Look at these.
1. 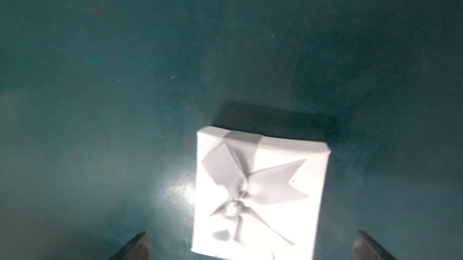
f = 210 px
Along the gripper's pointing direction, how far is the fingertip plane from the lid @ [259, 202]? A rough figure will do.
2 centimeters
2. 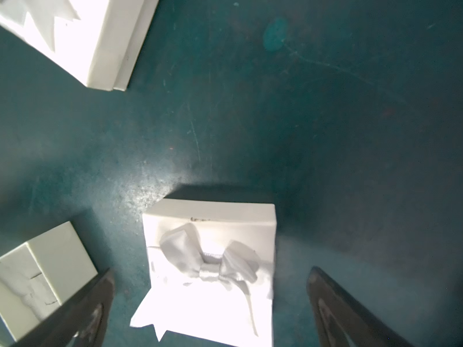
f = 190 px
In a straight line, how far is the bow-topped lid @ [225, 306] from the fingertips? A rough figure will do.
3 centimeters
